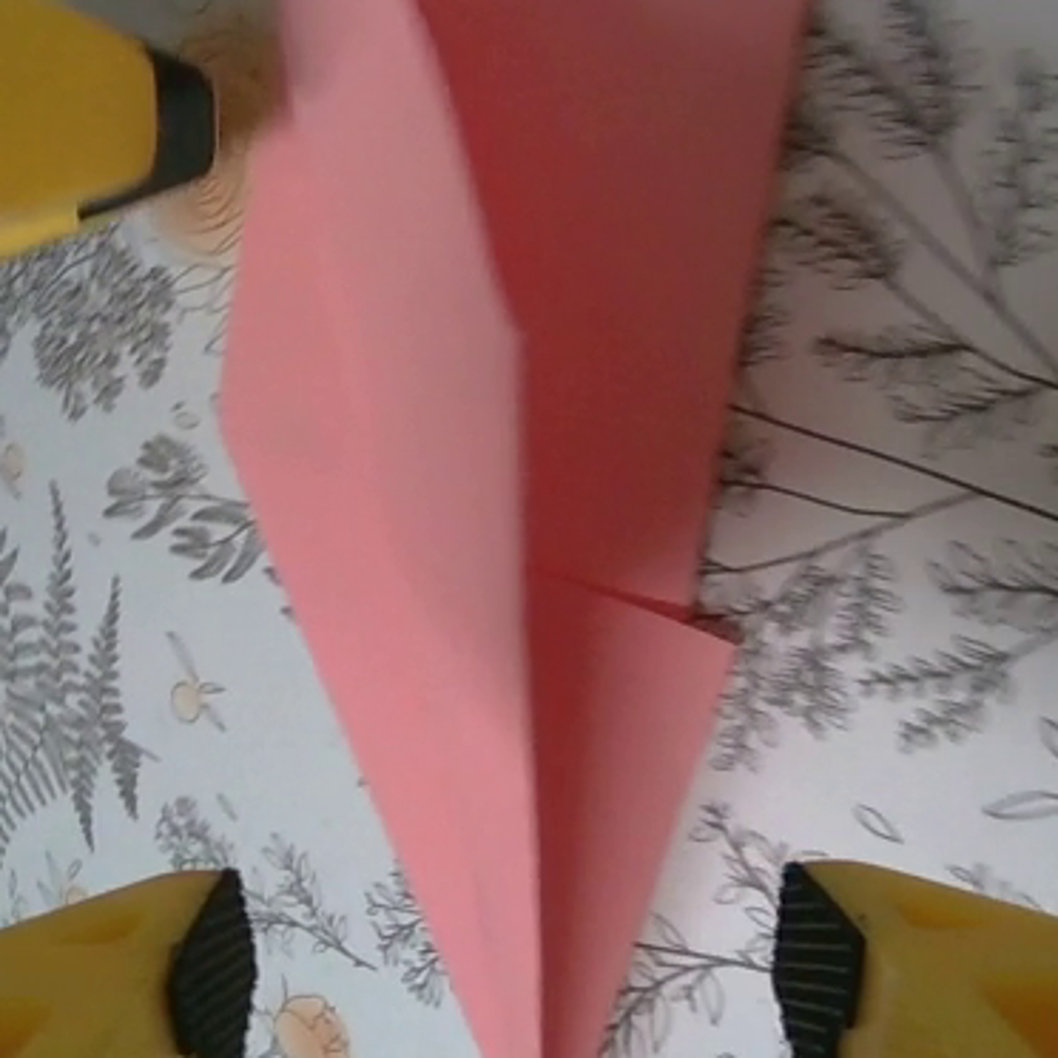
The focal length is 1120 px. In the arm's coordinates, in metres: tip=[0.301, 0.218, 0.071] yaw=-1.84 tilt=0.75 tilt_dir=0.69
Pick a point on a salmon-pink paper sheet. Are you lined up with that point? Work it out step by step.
Salmon-pink paper sheet: pixel (541, 9)
Spot straight below the gripper: (797, 757)
Offset right in the image ≈ -0.033 m
Offset up in the image ≈ 0.100 m
Image right, in the arm's axes = (cos(yaw), sin(yaw)) = (cos(-1.84), sin(-1.84)) = (-0.266, -0.964)
Image up, in the arm's axes = (-sin(yaw), cos(yaw)) = (0.964, -0.266)
Move = offset right × image right + offset up × image up = -0.033 × (-0.266, -0.964) + 0.100 × (0.964, -0.266) = (0.105, 0.005) m
Target = tip + move = (0.301, 0.218) + (0.105, 0.005) = (0.406, 0.223) m
Distance to move = √(0.105² + 0.005²) = 0.105 m
Lined up (within 0.02 m)? 0.105 ≥ 0.02, so no
